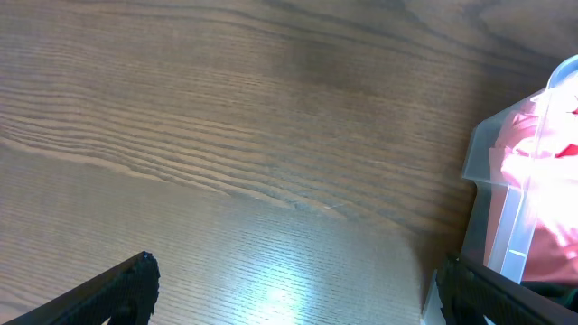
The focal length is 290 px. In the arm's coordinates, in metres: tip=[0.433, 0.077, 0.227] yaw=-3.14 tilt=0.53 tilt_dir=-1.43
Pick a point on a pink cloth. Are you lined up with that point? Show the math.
Pink cloth: pixel (553, 190)
Spot straight below the gripper: (305, 207)
Offset right in the picture ≈ 0.187 m
Offset up in the picture ≈ 0.025 m
Picture right, in the arm's axes = (cos(yaw), sin(yaw)) = (cos(-3.14), sin(-3.14)) = (-1.000, -0.002)
Picture up, in the arm's axes = (-sin(yaw), cos(yaw)) = (0.002, -1.000)
Move = offset right × picture right + offset up × picture up = 0.187 × (-1.000, -0.002) + 0.025 × (0.002, -1.000) = (-0.187, -0.025) m
New position = tip + move = (0.433, 0.077) + (-0.187, -0.025) = (0.246, 0.052) m
Length of the move = √((-0.187)² + (-0.025)²) = 0.189 m
Lined up (within 0.02 m)? 0.189 ≥ 0.02, so no
